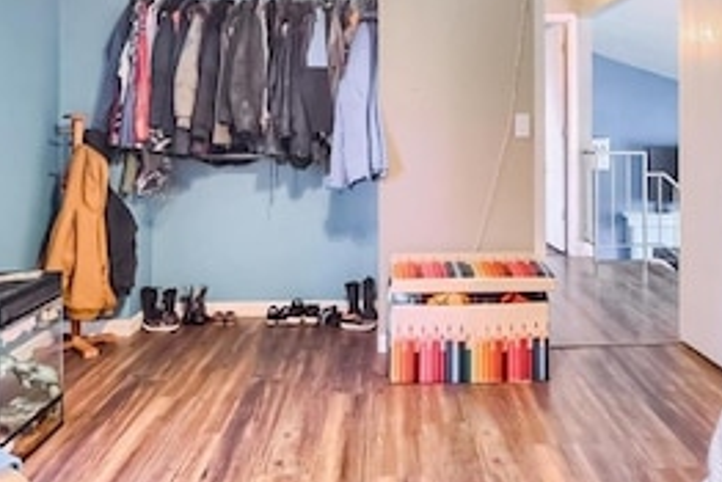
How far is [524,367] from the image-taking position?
3247 mm

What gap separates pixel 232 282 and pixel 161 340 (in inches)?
21.3

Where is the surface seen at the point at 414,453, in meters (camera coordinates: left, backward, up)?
(-0.19, -2.60, -0.68)

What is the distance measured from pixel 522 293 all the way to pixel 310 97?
149 cm

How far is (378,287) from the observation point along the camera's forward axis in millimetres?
3884

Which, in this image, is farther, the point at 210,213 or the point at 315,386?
the point at 210,213

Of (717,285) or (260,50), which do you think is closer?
(717,285)

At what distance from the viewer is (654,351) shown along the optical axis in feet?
11.8

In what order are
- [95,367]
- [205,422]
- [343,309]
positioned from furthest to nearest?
[343,309] → [95,367] → [205,422]

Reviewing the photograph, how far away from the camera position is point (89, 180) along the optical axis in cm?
383

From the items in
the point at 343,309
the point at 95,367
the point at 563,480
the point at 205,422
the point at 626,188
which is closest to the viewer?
the point at 563,480

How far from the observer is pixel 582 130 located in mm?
5852

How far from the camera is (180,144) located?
12.8ft

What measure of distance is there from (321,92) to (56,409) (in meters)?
1.88

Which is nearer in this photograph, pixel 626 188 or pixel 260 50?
pixel 260 50

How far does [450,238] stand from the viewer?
3.77 metres

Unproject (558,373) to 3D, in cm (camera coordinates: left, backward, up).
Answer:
(-88, -333, -56)

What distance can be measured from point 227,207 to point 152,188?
1.43 feet

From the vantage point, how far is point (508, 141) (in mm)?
3660

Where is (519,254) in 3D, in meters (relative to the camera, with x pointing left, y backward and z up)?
(-0.80, -3.70, -0.05)

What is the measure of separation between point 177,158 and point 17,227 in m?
0.88

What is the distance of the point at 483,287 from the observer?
127 inches

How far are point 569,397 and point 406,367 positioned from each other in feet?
2.22
